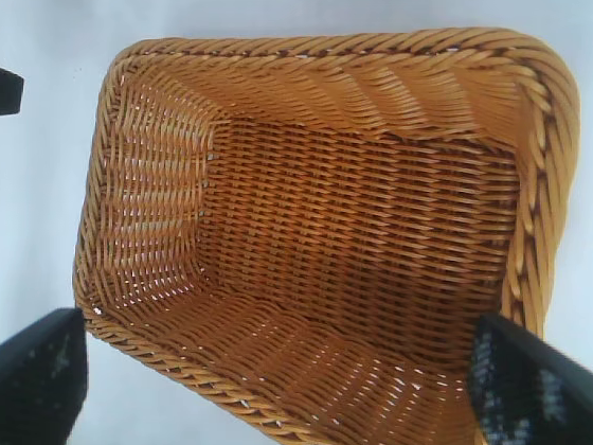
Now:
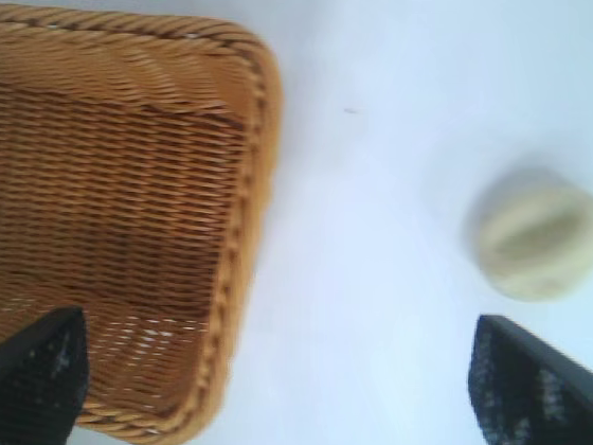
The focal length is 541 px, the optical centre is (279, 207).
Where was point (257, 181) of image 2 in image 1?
[544, 214]
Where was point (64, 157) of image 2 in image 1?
[304, 187]
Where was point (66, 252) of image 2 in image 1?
[306, 283]
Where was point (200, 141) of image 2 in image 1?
[449, 170]
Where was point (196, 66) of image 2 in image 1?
[454, 82]
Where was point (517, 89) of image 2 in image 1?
out of view
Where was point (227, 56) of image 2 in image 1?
[500, 67]
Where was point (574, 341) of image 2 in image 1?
out of view
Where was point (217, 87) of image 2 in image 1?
[475, 104]
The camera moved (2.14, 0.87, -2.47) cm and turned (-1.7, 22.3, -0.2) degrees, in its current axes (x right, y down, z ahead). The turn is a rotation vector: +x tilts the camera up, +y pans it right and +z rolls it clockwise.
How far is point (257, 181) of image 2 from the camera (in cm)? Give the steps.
In image 1: (544, 214)
Lens distortion: small
Corrected for the turn = (544, 214) rotated by (1.7, -22.3, 0.2) degrees = (315, 198)
Parallax in x = 315 − 257 = 58 px
Pixels from centre = 315 − 279 = 36 px
Depth = (focal length × move right − pixels from centre × move ahead) / parallax = (541 × 2.14 − 36 × (-2.47)) / 58 = (1157.74 − (-88.92)) / 58 = 1246.66 / 58 = 21.5 cm
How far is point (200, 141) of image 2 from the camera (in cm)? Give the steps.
In image 1: (449, 170)
Lens distortion: small
Corrected for the turn = (449, 170) rotated by (1.7, -22.3, 0.2) degrees = (233, 156)
Parallax in x = 233 − 200 = 33 px
Pixels from centre = 233 − 279 = -46 px
Depth = (focal length × move right − pixels from centre × move ahead) / parallax = (541 × 2.14 − (-46) × (-2.47)) / 33 = (1157.74 − 113.62) / 33 = 1044.12 / 33 = 31.6 cm
